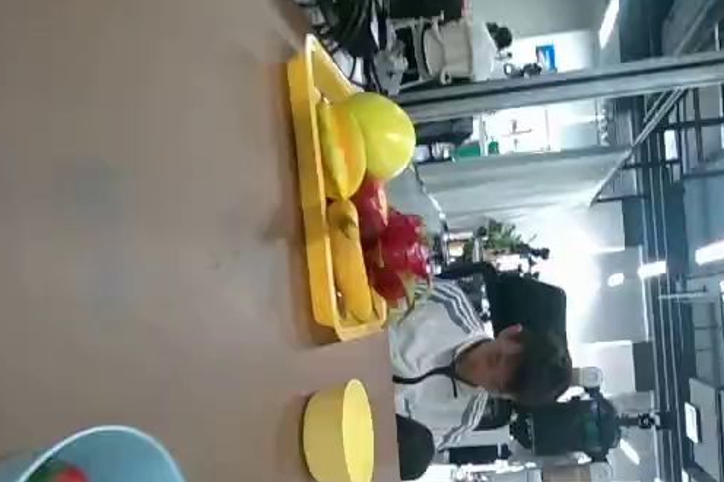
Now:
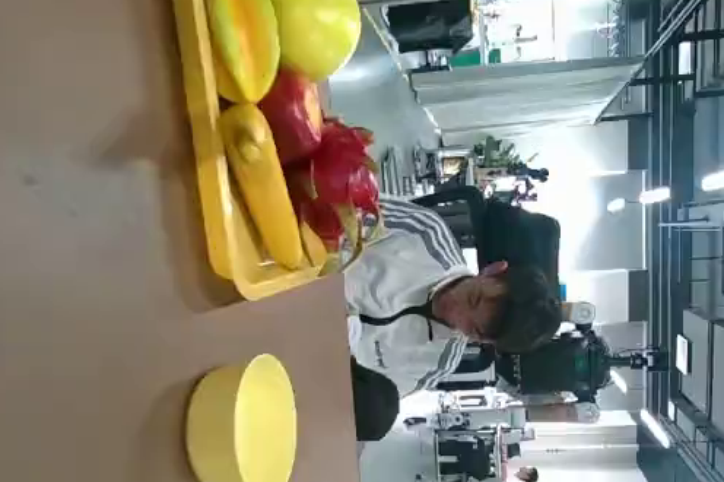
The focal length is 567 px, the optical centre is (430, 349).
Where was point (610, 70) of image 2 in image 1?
[602, 157]
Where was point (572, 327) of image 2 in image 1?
[581, 391]
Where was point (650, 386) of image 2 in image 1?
[662, 455]
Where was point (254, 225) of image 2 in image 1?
[337, 288]
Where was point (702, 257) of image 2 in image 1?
[703, 327]
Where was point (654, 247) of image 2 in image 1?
[656, 318]
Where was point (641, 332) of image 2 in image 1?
[648, 400]
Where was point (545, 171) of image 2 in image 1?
[546, 250]
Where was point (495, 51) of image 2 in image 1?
[494, 144]
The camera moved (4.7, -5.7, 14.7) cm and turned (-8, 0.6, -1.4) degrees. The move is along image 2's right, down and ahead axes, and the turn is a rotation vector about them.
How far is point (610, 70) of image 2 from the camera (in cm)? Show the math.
In image 1: (602, 157)
Lens distortion: small
With the camera's turn undone = (602, 157) rotated by (8, -0.6, 1.4) degrees = (611, 69)
Shift in x = 611 - 610 = 1 px, too small to triangulate
Estimated depth: about 583.5 cm
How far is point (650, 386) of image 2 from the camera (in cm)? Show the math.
In image 1: (662, 455)
Lens distortion: small
With the camera's turn undone = (662, 455) rotated by (8, -0.6, 1.4) degrees = (650, 380)
Shift in y = 380 - 386 = -6 px, too small to triangulate
Estimated depth: about 661.3 cm
